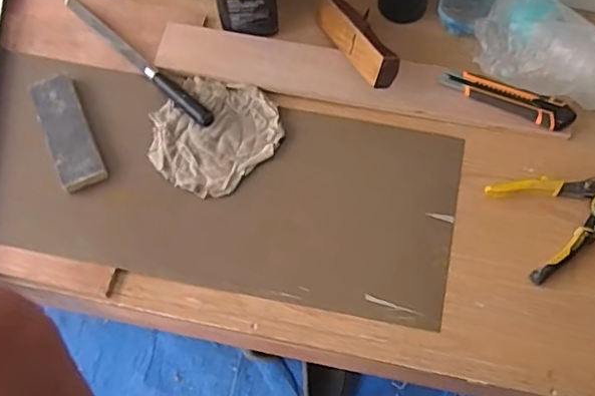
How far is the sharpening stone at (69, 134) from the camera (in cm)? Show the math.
Endpoints: (47, 79), (87, 187)
Real size ~ 16.1 cm
Apparent size = sqrt((87 - 47)**2 + (187 - 79)**2) = 115 px
Focal length ~ 590 px
Distance from the camera = focal length * real size / apparent size = 590 * 16.1 / 115 = 82.6 cm
